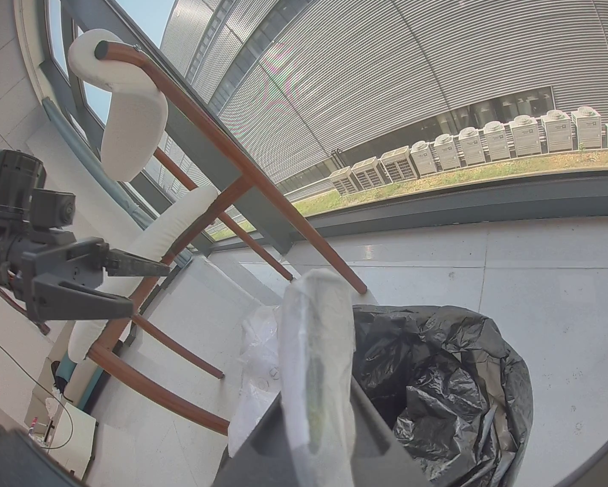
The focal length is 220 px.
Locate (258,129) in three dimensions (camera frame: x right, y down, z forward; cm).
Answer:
(-17.5, -42.5, 77.7)

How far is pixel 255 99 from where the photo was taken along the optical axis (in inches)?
26.60

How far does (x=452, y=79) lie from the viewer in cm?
34.9

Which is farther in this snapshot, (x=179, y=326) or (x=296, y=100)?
(x=179, y=326)

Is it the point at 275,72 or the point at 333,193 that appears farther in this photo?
the point at 333,193

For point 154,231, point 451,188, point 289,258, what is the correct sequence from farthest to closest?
point 289,258
point 451,188
point 154,231

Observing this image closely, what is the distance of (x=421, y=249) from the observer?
51.8 centimetres

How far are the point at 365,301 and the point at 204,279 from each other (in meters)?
1.440

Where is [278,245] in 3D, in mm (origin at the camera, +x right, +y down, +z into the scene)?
(-116, 9, 996)

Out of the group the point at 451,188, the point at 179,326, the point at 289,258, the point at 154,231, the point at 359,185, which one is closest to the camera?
the point at 154,231

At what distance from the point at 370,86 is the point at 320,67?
14.4 cm

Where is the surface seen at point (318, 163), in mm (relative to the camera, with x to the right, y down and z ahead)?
(48, -278, 753)

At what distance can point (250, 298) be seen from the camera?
0.928 metres

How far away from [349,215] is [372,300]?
34.6cm

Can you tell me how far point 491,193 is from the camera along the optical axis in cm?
41.8

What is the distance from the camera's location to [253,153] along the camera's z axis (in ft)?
2.923

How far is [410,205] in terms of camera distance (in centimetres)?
58.4

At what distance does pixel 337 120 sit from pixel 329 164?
0.533 feet

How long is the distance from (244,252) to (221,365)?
2.730ft

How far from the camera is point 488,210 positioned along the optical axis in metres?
0.410

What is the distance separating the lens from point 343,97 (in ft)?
1.740

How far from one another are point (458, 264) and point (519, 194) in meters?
0.223

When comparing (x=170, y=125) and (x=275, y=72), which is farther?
(x=170, y=125)
